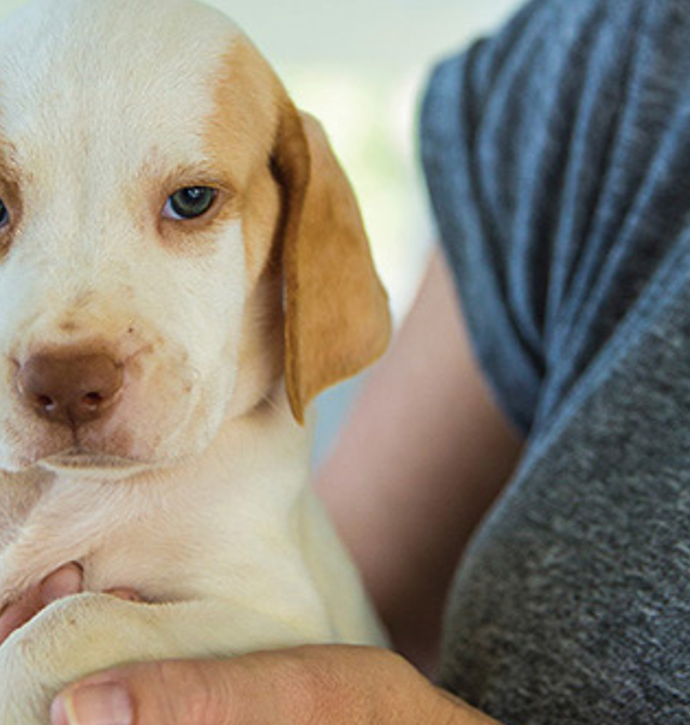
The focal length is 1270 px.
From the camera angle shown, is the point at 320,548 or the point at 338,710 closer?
the point at 338,710

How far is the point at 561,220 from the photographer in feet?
5.35

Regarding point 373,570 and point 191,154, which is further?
point 373,570

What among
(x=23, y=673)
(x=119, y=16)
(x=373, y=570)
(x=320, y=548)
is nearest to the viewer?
(x=23, y=673)

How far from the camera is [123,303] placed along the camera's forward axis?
3.60ft

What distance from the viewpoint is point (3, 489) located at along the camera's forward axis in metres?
1.26

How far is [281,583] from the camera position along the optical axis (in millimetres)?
1261

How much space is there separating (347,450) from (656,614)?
0.70 m

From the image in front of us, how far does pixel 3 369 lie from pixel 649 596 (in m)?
0.69

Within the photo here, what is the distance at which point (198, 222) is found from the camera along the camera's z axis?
1239mm

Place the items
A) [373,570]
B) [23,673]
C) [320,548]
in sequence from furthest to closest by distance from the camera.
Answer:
[373,570]
[320,548]
[23,673]

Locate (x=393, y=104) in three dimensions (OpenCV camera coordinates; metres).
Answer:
(0.28, -1.52, 7.54)

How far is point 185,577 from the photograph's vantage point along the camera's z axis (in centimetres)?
124

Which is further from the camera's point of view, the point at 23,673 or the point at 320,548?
the point at 320,548

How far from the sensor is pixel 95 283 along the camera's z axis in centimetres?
110

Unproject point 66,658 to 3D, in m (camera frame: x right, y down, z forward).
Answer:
(-0.22, 0.24, 1.00)

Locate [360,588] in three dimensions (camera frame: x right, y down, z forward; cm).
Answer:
(2, 28, 156)

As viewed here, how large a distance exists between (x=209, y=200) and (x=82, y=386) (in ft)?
0.94

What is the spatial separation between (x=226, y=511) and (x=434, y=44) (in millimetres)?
11258

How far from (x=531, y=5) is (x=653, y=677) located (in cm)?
98

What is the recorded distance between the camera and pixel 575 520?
138 cm

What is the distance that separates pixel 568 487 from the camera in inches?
55.4

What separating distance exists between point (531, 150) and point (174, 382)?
0.75 metres
